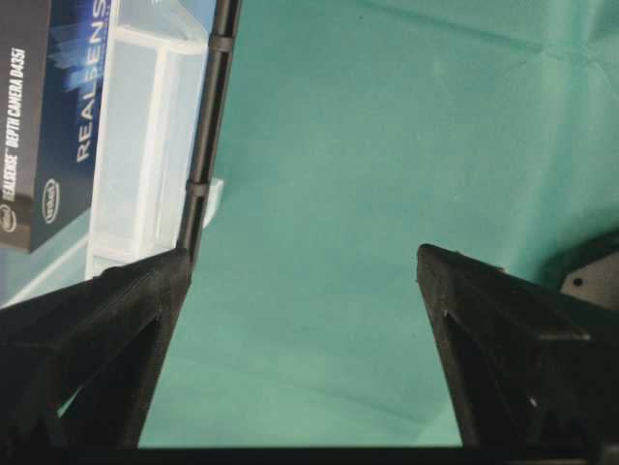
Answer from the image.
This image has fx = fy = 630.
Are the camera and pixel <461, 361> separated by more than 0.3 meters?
no
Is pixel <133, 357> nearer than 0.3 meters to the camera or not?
yes
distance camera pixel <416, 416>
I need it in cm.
around 41.4 centimeters
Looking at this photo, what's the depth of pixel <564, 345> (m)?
around 0.089 meters
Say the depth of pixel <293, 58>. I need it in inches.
around 13.2 inches
